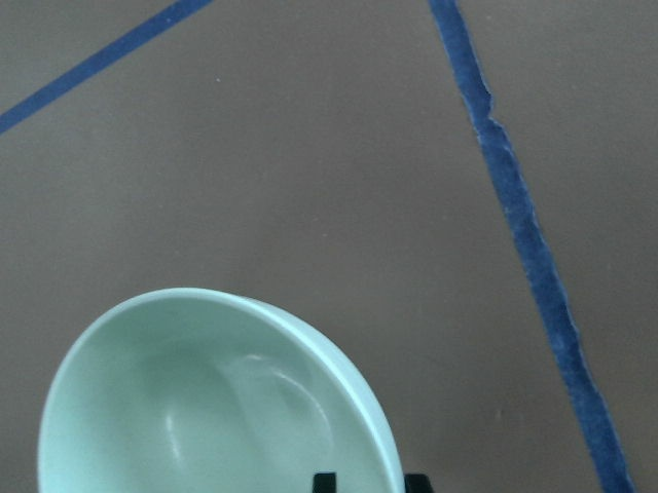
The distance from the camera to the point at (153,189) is 22.2 cm.
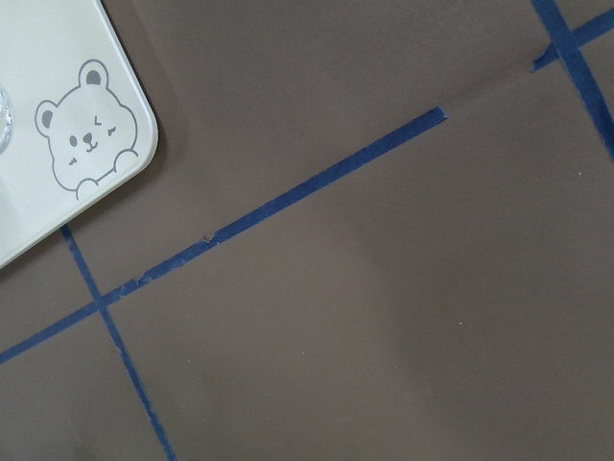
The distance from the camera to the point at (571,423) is 26.9 cm.
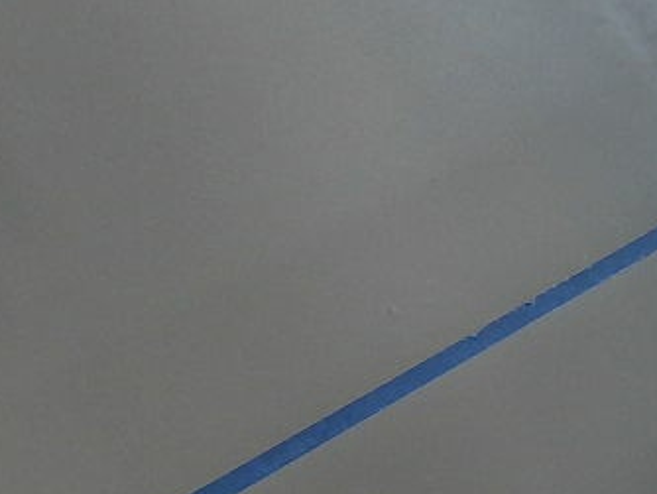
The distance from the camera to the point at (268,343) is 42.2 cm.
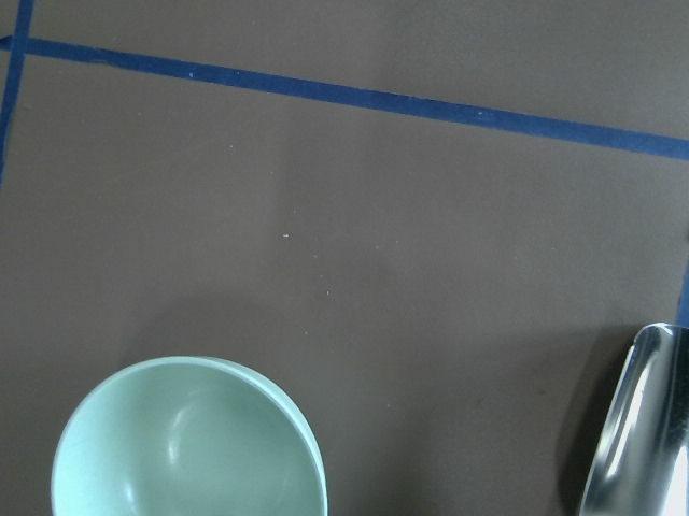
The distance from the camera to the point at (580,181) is 26.0 cm.
